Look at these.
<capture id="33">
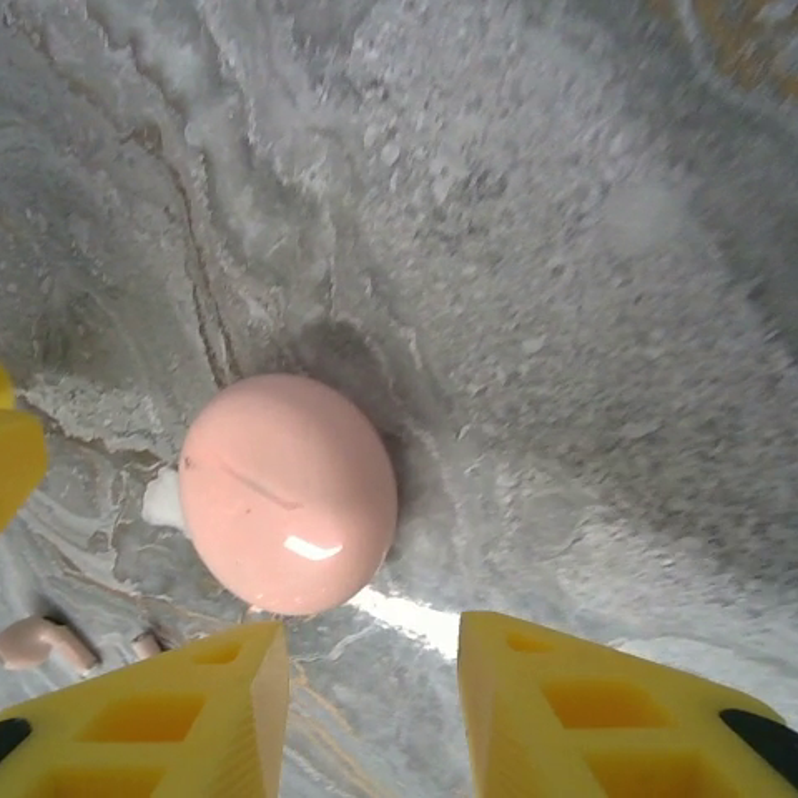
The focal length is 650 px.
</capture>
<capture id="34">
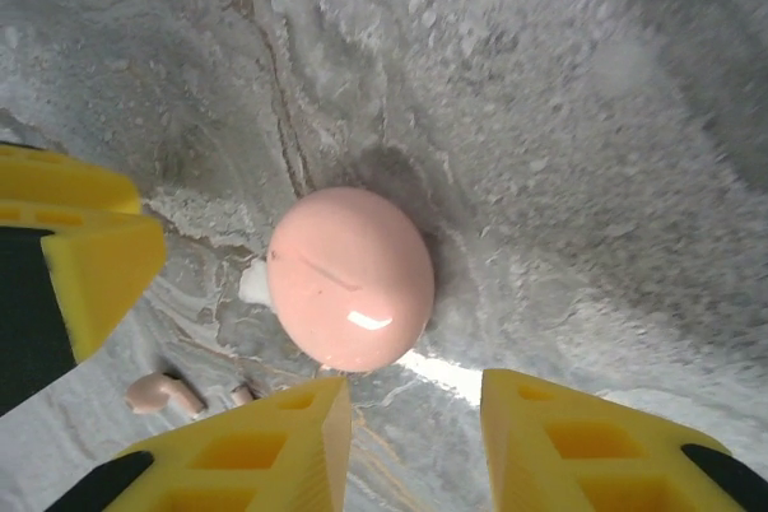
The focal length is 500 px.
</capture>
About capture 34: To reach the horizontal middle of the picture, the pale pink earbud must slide right.
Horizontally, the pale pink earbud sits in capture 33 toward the left.
